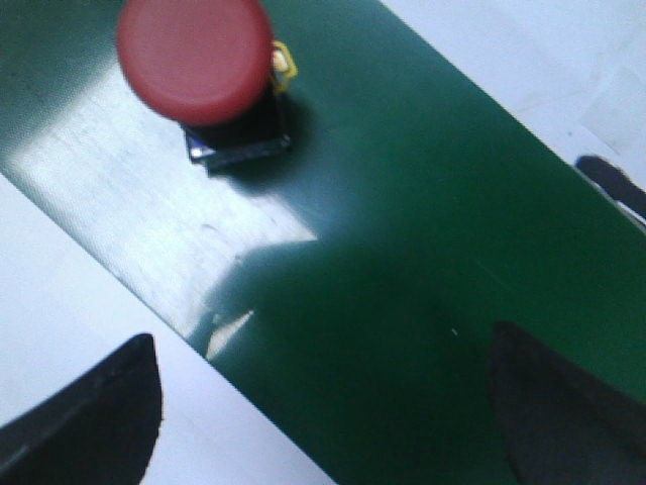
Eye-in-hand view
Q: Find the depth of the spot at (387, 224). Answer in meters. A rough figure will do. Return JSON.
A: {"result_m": 0.19}
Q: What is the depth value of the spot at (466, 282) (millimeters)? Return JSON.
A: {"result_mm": 191}
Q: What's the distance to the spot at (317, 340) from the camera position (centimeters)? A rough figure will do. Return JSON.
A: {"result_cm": 19}
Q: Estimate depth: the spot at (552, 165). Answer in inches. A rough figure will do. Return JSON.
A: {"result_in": 8}
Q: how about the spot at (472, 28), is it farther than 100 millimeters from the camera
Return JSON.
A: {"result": true}
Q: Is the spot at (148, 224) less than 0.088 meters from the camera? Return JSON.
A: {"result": false}
